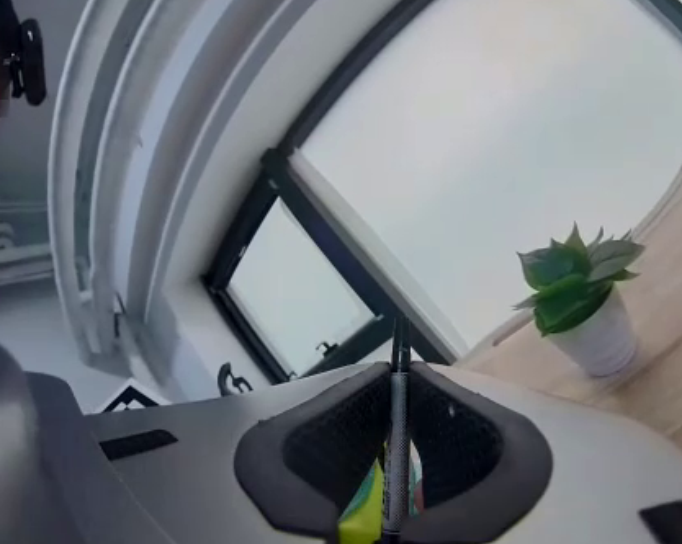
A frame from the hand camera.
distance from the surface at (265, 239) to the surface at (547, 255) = 1.200 metres
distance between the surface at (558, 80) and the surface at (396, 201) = 0.759 metres
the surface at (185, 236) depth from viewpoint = 1.151 metres
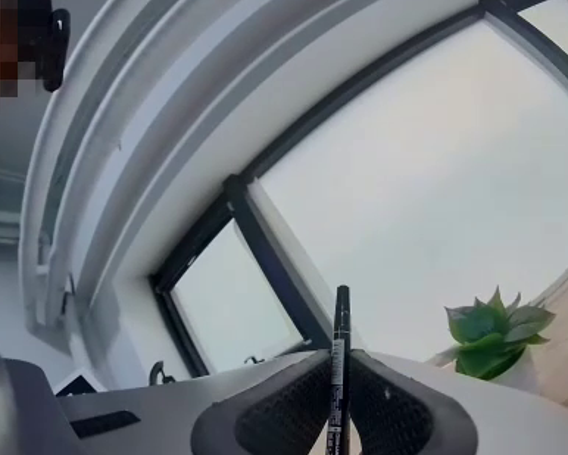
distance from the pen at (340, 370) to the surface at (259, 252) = 0.915 metres
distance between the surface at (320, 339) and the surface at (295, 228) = 0.504 metres
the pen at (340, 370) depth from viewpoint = 0.098 metres
